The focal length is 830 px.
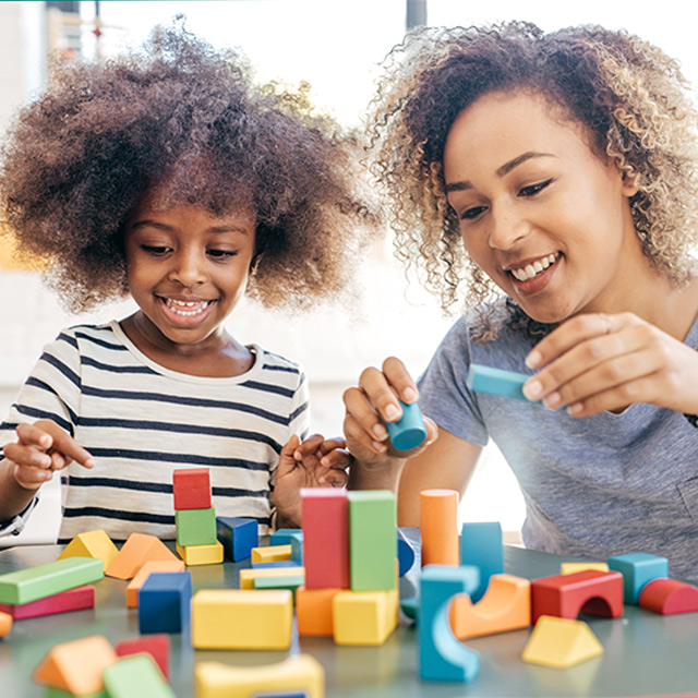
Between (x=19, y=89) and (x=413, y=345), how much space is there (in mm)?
1616

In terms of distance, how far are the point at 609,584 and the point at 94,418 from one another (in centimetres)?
78

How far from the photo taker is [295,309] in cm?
145

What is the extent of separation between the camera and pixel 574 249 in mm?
1020

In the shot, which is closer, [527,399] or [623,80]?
[527,399]

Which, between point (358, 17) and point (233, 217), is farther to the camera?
point (358, 17)

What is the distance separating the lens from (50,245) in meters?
1.28

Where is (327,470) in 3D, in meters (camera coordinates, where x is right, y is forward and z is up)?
(-0.03, 1.07, -0.16)

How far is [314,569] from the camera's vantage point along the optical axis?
63cm

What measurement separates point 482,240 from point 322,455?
1.15 ft

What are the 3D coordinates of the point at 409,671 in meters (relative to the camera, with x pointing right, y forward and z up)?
(0.04, 0.56, -0.22)

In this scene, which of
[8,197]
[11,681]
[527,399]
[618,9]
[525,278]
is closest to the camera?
[11,681]

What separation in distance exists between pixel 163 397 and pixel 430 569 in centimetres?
73

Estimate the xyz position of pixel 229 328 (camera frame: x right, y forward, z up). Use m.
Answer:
(-0.42, 2.88, 0.07)

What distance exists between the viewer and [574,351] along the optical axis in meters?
0.74

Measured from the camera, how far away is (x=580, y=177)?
1023 millimetres

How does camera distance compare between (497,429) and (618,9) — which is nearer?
(497,429)

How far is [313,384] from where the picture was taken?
115 inches

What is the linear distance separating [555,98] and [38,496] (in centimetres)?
86

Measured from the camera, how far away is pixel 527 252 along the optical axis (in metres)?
1.01

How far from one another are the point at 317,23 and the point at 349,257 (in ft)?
5.40

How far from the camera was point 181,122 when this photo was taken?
118 cm

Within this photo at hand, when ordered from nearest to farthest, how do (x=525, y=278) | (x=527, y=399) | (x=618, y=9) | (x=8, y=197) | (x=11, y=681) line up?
(x=11, y=681), (x=527, y=399), (x=525, y=278), (x=8, y=197), (x=618, y=9)
